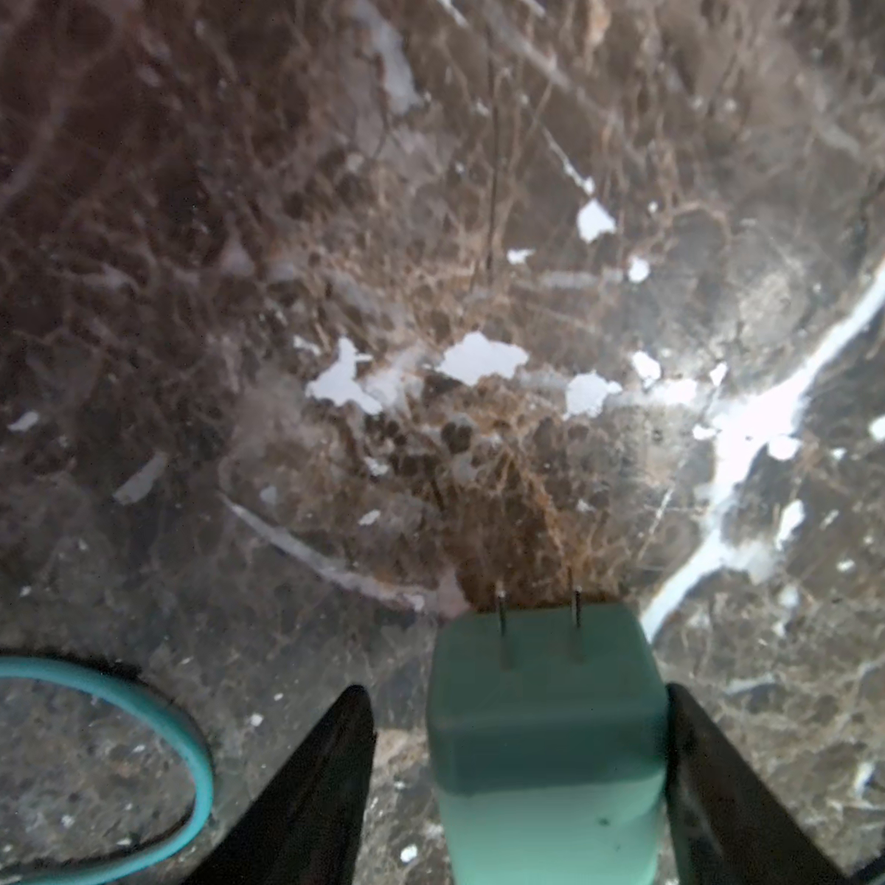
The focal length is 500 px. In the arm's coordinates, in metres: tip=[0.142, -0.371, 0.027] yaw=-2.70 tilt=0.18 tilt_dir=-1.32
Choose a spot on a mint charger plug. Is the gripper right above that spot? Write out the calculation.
Mint charger plug: at (543, 749)
Where the gripper would land: (510, 710)
Gap right in the image ≈ 0.005 m
Gap up in the image ≈ 0.004 m
Image right, in the arm's axes = (cos(yaw), sin(yaw)) = (cos(-2.70), sin(-2.70)) = (-0.904, -0.427)
Image up, in the arm's axes = (-sin(yaw), cos(yaw)) = (0.427, -0.904)
Move = gap right × image right + gap up × image up = 0.005 × (-0.904, -0.427) + 0.004 × (0.427, -0.904) = (-0.003, -0.006) m
Goal = tip + move = (0.142, -0.371) + (-0.003, -0.006) = (0.139, -0.377) m
Length of the move = √((-0.003)² + (-0.006)²) = 0.007 m
Lined up (within 0.02 m)? 0.007 < 0.02, so yes
